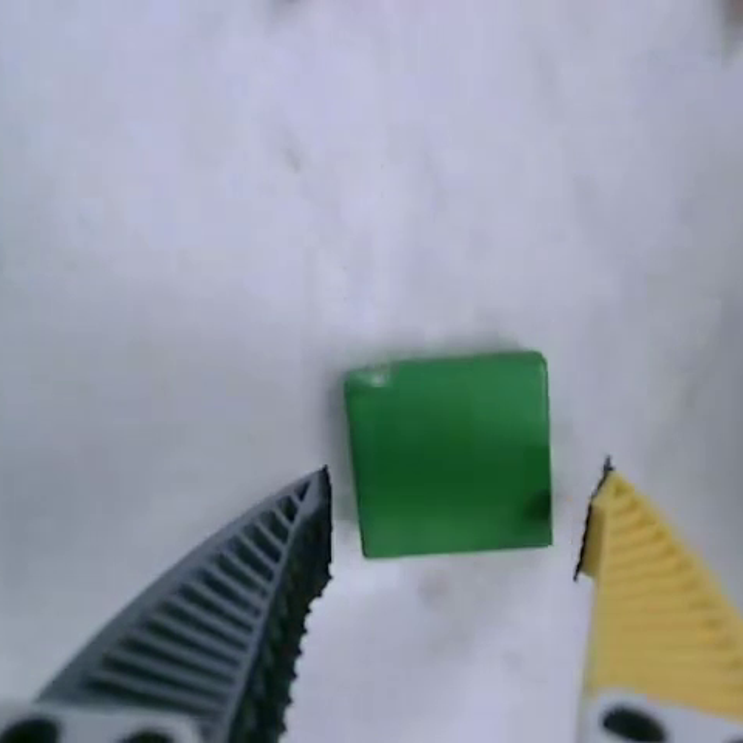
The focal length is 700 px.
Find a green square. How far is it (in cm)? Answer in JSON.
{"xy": [449, 452], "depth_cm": 12.4}
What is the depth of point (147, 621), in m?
0.089
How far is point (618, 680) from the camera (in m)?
0.081
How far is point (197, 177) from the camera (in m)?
0.121
